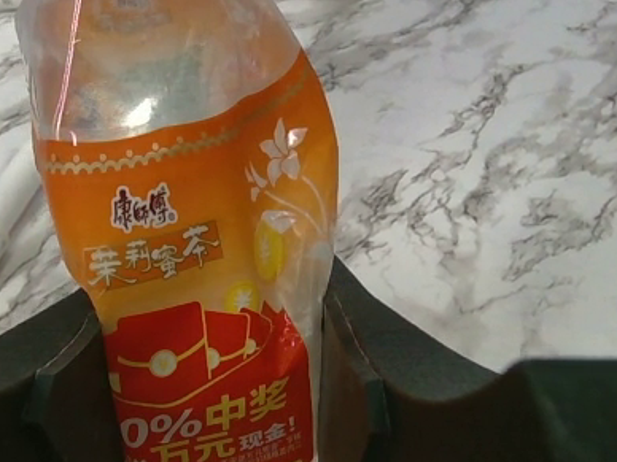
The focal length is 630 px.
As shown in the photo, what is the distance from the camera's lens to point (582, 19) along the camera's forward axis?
500mm

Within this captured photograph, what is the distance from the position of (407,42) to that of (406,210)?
0.190 meters

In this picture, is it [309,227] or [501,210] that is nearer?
[309,227]

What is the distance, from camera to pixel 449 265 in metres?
0.351

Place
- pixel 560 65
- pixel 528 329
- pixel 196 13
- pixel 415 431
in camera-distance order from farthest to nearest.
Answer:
pixel 560 65, pixel 528 329, pixel 196 13, pixel 415 431

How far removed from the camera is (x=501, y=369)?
308 millimetres

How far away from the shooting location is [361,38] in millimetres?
516

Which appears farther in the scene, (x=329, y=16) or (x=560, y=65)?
(x=329, y=16)

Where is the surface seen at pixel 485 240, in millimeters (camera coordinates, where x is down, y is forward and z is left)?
(5, 360, -99)

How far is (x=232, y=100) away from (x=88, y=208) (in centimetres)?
3.0

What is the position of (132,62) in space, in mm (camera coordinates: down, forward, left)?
(-27, 97, 28)

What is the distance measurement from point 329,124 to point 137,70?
41 millimetres

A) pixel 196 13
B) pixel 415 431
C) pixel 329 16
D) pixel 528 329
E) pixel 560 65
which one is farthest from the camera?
pixel 329 16

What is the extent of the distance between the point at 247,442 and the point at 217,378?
14mm

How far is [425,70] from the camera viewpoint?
47.6cm

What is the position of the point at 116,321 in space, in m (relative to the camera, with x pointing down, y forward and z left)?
(0.014, 0.099, 0.031)

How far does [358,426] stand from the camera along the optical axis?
0.072 m

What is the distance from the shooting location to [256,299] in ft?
0.352

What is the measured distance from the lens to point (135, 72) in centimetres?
9.7

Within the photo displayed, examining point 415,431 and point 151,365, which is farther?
point 151,365

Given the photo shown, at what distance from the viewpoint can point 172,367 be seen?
10.4 cm

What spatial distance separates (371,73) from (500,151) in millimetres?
126
